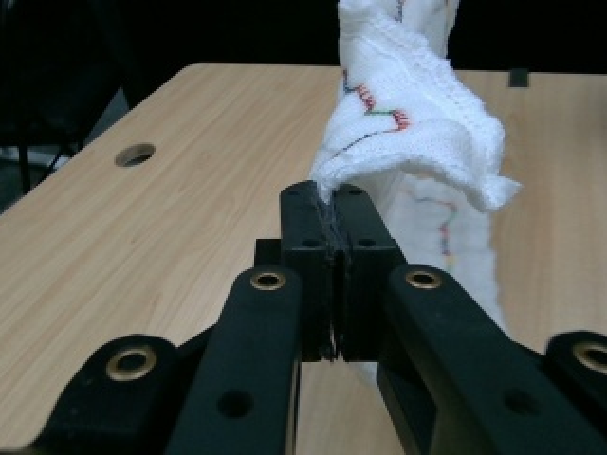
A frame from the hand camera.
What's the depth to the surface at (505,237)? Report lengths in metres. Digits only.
0.322
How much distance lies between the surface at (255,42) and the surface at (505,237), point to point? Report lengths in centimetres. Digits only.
63.4
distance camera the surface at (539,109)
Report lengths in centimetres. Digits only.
44.4
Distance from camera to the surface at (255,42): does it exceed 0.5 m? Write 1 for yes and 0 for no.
1
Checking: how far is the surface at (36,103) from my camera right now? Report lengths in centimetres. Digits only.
113.4
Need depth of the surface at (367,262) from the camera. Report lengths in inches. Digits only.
3.3
